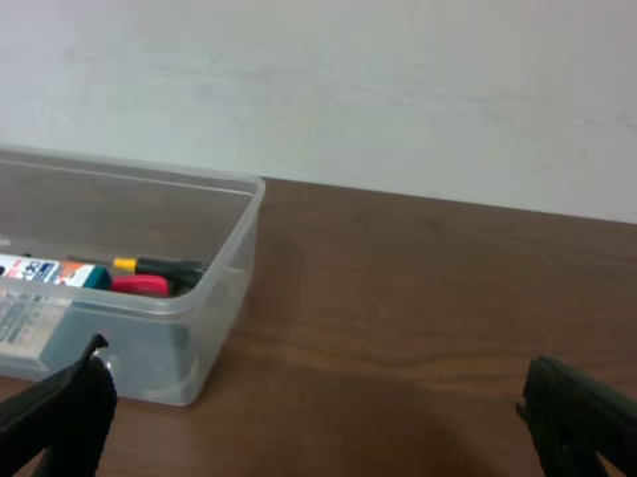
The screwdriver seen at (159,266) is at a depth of 37.8 centimeters.
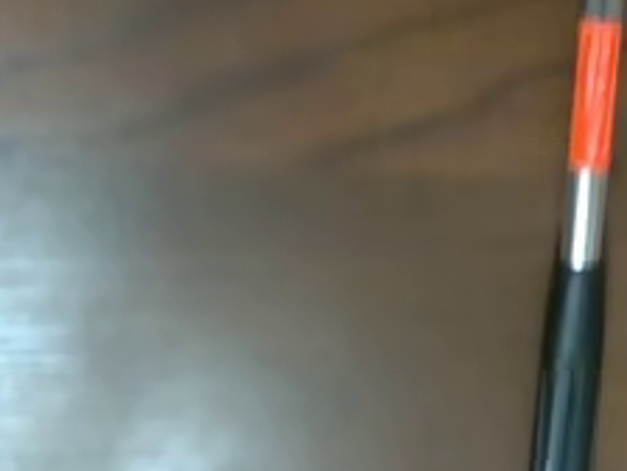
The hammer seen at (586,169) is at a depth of 20.9 centimeters.
